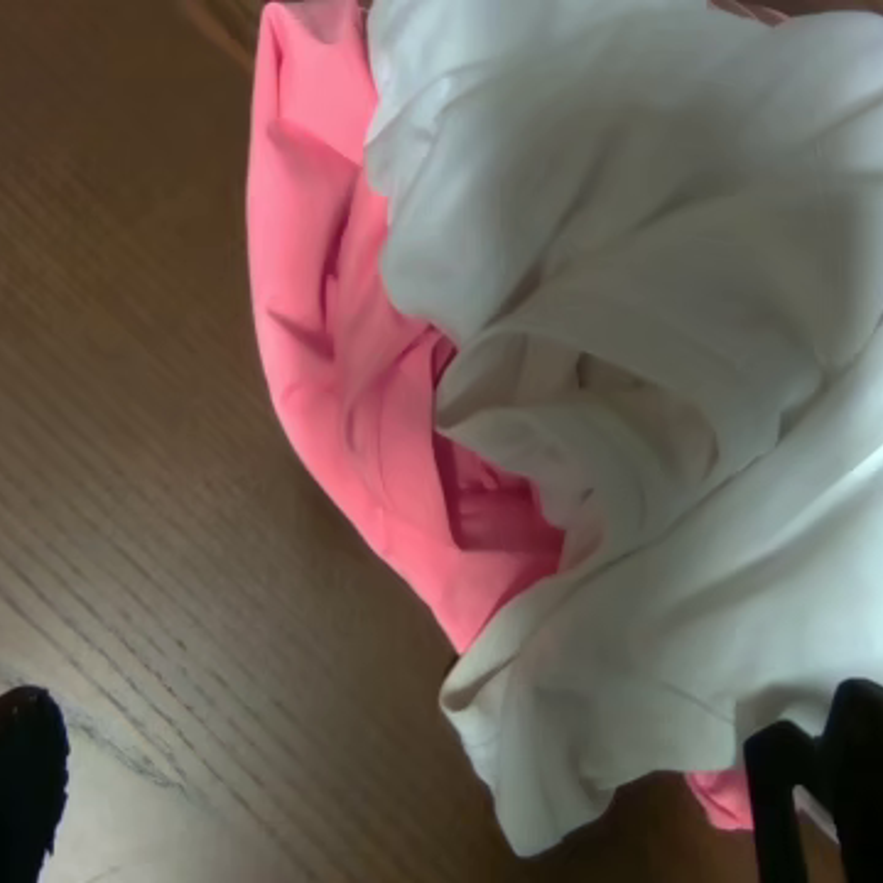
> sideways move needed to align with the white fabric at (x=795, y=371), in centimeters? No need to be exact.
9 cm right
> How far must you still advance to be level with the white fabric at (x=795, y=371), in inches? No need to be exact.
4 in
